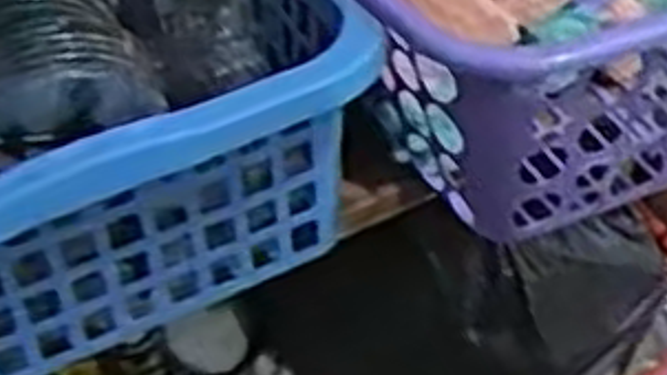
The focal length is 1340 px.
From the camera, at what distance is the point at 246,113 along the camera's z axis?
0.57 metres

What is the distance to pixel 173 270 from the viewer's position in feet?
2.13

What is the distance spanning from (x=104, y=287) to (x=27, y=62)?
126 millimetres

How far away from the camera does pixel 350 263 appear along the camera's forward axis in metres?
0.92

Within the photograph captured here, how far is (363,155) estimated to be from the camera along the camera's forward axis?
729 mm

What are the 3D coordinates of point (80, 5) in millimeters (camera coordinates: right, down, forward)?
(-110, -80, 582)

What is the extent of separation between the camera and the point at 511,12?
2.325ft

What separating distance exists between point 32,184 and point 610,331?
0.47m

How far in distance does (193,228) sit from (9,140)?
10.2cm

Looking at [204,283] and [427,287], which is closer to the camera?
[204,283]

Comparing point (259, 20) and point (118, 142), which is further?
point (259, 20)

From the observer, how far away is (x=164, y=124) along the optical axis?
56.5 centimetres

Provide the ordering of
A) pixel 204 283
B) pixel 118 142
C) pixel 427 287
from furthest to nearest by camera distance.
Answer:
pixel 427 287 → pixel 204 283 → pixel 118 142

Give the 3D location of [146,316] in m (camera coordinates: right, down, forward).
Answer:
(-0.092, 0.063, 0.666)

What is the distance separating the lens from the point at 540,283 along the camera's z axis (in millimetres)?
869

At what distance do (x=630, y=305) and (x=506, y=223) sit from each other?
0.810ft

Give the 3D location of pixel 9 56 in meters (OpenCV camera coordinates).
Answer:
(-0.139, -0.056, 0.573)

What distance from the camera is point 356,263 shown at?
3.018 feet

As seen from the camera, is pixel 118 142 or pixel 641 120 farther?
pixel 641 120

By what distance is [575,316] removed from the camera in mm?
883

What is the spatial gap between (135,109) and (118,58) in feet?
0.08

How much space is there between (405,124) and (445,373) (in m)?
0.32

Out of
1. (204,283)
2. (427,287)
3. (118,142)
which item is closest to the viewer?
(118,142)
